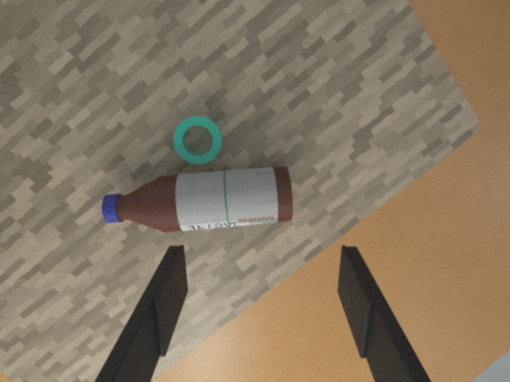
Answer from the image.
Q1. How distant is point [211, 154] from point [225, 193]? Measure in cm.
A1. 5

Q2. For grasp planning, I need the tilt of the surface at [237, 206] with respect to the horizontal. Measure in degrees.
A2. 2

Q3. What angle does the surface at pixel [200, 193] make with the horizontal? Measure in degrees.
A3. 30

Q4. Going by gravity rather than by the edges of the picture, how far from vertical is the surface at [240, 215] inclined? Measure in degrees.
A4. 68

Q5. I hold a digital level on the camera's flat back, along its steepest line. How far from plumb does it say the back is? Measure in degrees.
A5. 75

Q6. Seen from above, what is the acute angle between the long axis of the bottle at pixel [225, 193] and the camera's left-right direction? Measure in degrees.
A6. 4

